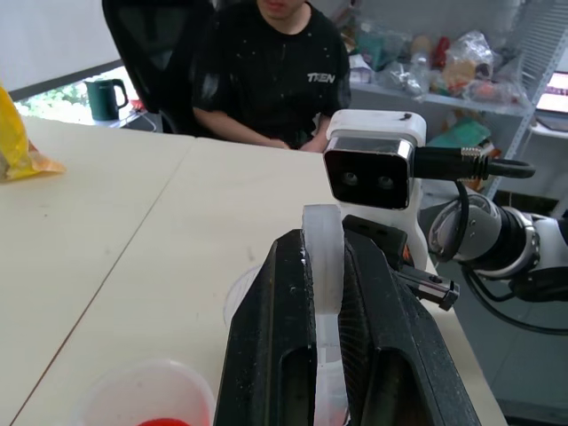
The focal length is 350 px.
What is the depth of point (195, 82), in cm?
98.6
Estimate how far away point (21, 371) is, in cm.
27.8
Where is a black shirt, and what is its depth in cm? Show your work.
Pixel: (267, 72)
Endpoints: (204, 36), (350, 97)
Apparent size = sqrt((350 - 204)**2 + (97 - 36)**2) = 158 px
True size ~ 44.8 cm
Depth = focal length * true size / apparent size = 350 * 44.8 / 158 = 99.2 cm
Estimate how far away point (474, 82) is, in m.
1.326
